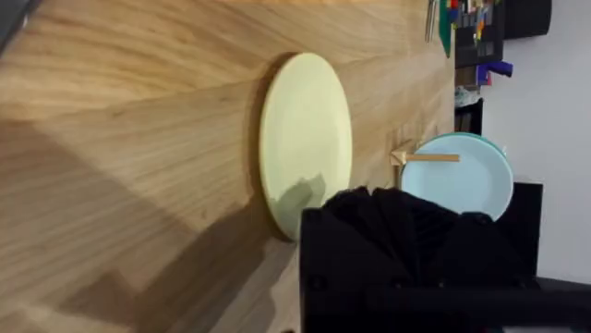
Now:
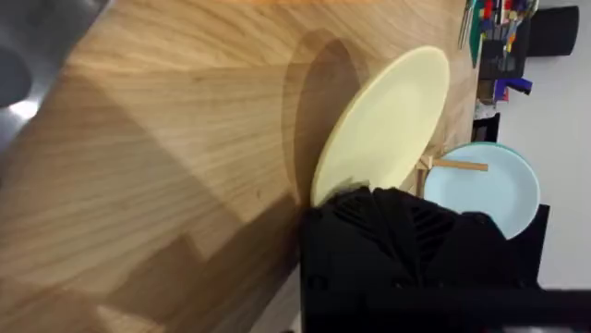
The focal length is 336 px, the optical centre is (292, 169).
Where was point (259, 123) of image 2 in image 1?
[194, 147]
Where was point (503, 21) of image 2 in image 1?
[471, 9]
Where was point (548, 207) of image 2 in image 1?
[540, 185]
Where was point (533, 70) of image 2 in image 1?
[512, 53]
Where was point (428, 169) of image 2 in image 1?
[402, 165]
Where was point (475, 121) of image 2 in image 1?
[457, 109]
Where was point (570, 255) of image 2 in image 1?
[568, 231]
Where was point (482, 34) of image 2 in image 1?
[452, 24]
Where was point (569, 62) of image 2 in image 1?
[546, 41]
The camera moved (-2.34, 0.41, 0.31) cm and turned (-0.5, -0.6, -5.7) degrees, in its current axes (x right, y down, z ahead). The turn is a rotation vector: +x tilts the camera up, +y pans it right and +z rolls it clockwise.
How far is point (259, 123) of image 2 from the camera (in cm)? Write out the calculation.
Match in image 1: (194, 147)
Lens distortion: small
Without the rotation = (194, 147) rotated by (0.5, 0.6, 5.7) degrees = (201, 135)
Shift in x = 201 - 259 = -58 px
Pixels from centre = 201 - 292 = -91 px
Depth = (focal length * move right - pixels from centre * move ahead) / shift = (336 * (-2.34) - (-91) * 0.31) / (-58) = (-786.24 - (-28.21)) / (-58) = -758.03 / (-58) = 13.1 cm
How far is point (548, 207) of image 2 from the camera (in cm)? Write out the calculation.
Match in image 1: (540, 185)
Lens distortion: small
Without the rotation = (540, 185) rotated by (0.5, 0.6, 5.7) degrees = (543, 207)
Shift in x = 543 - 548 = -5 px, too small to triangulate
Depth ≈ 208.7 cm
